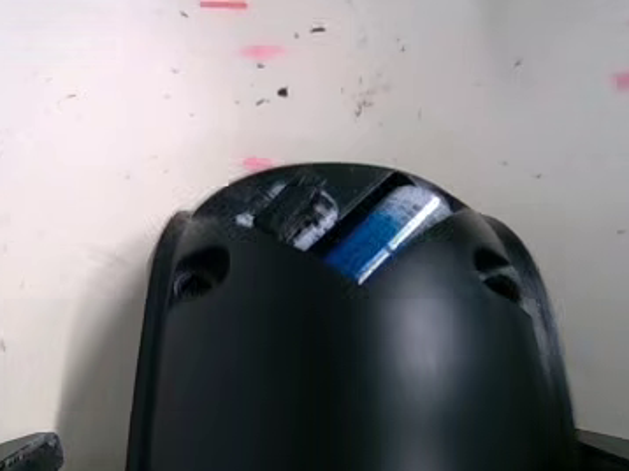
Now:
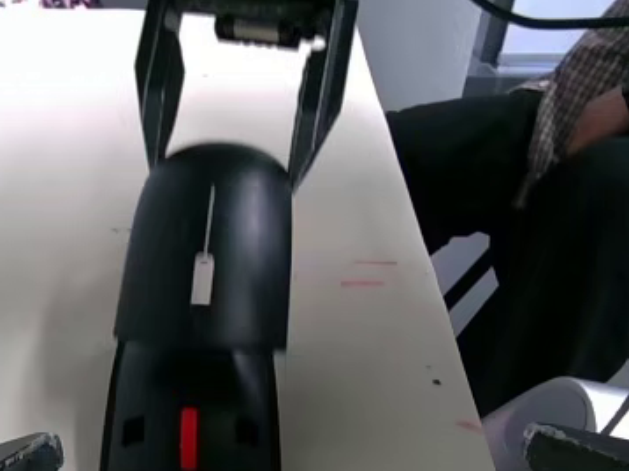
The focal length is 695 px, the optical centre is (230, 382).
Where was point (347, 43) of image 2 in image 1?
out of view
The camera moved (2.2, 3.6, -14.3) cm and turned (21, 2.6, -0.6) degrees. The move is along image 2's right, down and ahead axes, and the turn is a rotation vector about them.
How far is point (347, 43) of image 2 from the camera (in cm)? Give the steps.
Match in image 1: out of view, so can't triangulate
Estimated depth ≈ 24.8 cm
